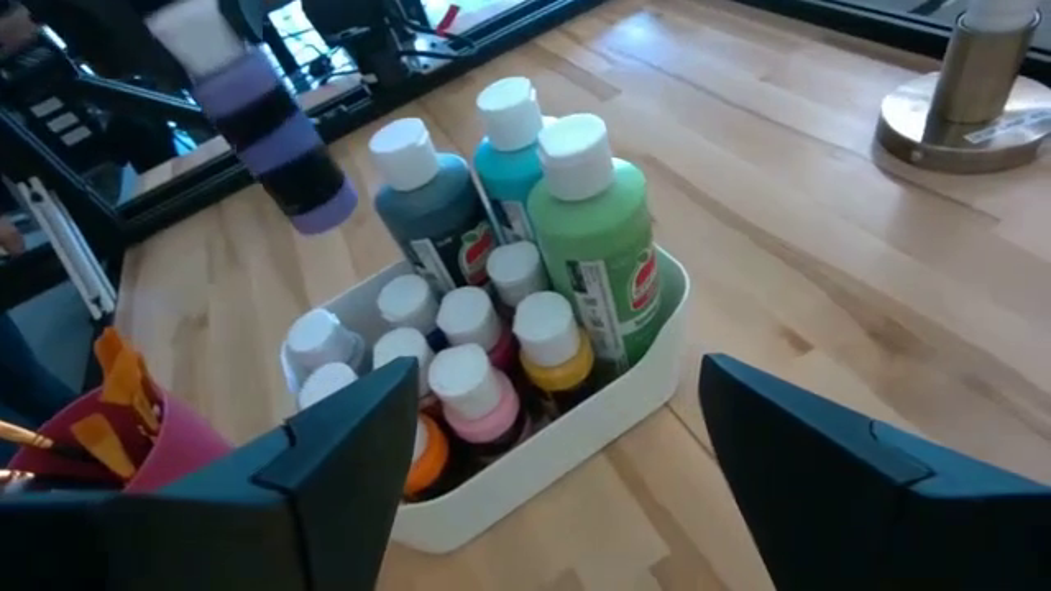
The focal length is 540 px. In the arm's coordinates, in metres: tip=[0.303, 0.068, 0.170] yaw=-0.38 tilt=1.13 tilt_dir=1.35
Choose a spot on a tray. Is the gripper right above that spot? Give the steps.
Tray: at (633, 378)
Going straight down, the gripper lands: below the image
Error right in the image: about -0.002 m
Error up in the image: about 0.084 m
Image right, in the arm's axes = (cos(yaw), sin(yaw)) = (cos(-0.38), sin(-0.38)) = (0.929, -0.371)
Image up, in the arm's axes = (-sin(yaw), cos(yaw)) = (0.371, 0.929)
Move = error right * image right + error up * image up = -0.002 * (0.929, -0.371) + 0.084 * (0.371, 0.929) = (0.029, 0.079) m
Target = tip + move = (0.303, 0.068) + (0.029, 0.079) = (0.332, 0.147) m
Length of the move = sqrt(0.029^2 + 0.079^2) = 0.084 m
Lined up (within 0.02 m)? 0.084 >= 0.02, so no
